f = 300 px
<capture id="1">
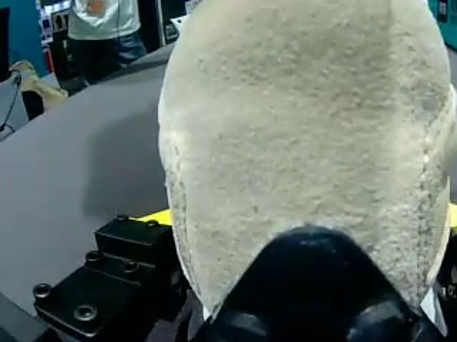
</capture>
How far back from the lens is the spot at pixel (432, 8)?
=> 445 millimeters
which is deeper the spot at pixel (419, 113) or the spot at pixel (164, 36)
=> the spot at pixel (164, 36)
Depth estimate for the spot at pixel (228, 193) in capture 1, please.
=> 63 millimeters
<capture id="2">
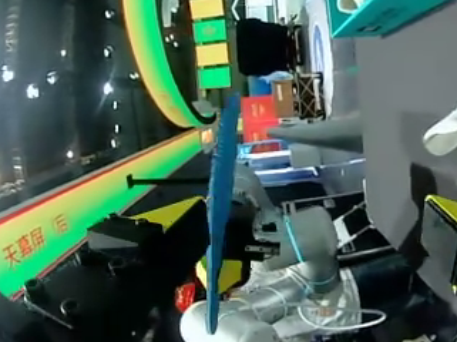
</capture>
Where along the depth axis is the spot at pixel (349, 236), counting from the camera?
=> 2128 millimeters
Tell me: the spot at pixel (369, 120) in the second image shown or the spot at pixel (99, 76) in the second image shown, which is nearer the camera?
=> the spot at pixel (369, 120) in the second image shown
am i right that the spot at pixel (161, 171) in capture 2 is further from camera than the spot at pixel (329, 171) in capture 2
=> yes
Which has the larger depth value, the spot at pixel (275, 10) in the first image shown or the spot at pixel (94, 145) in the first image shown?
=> the spot at pixel (94, 145) in the first image shown
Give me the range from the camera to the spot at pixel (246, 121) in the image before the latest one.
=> 59 millimeters
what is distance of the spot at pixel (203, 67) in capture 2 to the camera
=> 7354 millimeters
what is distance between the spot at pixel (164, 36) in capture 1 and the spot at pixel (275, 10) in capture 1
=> 2132 millimeters
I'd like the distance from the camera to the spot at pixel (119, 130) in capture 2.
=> 7216 millimeters
